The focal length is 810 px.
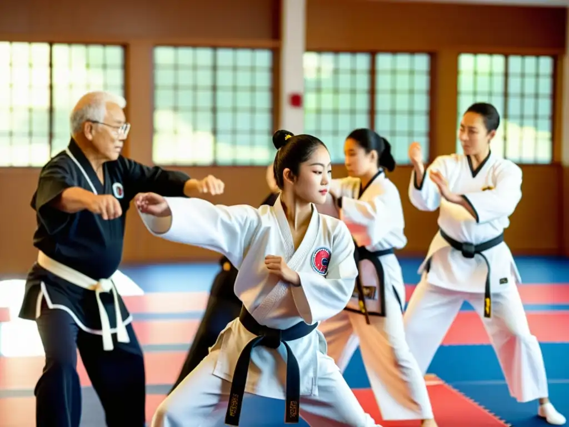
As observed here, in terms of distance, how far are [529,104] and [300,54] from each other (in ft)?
11.1

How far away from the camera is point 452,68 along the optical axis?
35.1 feet

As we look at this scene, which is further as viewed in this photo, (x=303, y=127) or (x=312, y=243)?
(x=303, y=127)

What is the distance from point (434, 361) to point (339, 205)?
1.83 meters

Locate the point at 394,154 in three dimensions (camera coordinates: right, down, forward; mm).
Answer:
(1480, -790, 10977)

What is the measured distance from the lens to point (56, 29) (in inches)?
386

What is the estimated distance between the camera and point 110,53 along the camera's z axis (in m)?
10.1

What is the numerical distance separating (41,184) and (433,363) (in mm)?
2939

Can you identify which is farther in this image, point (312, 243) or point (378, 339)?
point (378, 339)

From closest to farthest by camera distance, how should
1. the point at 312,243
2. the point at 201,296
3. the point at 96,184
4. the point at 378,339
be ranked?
the point at 312,243 < the point at 96,184 < the point at 378,339 < the point at 201,296

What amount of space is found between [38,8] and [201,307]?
4826mm

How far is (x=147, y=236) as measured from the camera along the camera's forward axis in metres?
10.1

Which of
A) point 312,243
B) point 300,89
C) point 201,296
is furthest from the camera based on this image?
point 300,89

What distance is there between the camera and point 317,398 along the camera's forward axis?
2.62 m

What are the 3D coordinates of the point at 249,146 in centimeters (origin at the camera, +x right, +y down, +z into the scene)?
(-45, -87, 1062)

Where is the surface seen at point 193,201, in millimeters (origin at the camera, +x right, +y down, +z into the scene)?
(-275, -36, 2465)

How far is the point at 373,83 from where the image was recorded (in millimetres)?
10703

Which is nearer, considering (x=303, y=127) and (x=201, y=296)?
(x=201, y=296)

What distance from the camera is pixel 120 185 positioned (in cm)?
333

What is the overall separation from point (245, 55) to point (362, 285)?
7006mm

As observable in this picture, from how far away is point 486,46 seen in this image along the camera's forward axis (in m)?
10.9

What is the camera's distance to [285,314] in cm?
257

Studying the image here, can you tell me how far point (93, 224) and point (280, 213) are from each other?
85 cm
